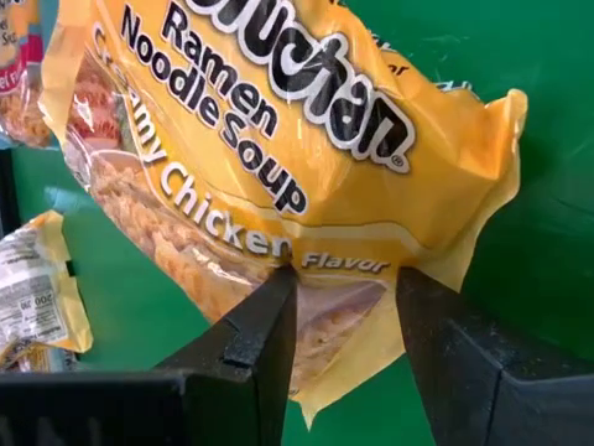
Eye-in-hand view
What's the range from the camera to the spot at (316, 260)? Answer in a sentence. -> The distance from the camera to the spot at (316, 260) comes out to 3.8 in.
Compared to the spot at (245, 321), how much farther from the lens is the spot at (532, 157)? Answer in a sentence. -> The spot at (532, 157) is more remote from the camera than the spot at (245, 321) by 0.8 in.
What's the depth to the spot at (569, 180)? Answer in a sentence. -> In camera coordinates, the spot at (569, 180) has a depth of 3.6 in.
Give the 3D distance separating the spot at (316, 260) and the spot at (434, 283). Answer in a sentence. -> A string stretched from the spot at (316, 260) to the spot at (434, 283) would measure 1.1 in.
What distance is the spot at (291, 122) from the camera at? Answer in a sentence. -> In this image, the depth of the spot at (291, 122) is roughly 3.4 in.
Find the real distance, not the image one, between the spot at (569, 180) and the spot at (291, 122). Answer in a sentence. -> The 3D distance between the spot at (569, 180) and the spot at (291, 122) comes to 2.6 in.
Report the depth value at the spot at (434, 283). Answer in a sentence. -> The camera sees the spot at (434, 283) at a depth of 3.6 in.
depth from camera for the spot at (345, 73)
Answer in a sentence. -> The picture puts the spot at (345, 73) at a depth of 3.1 in.
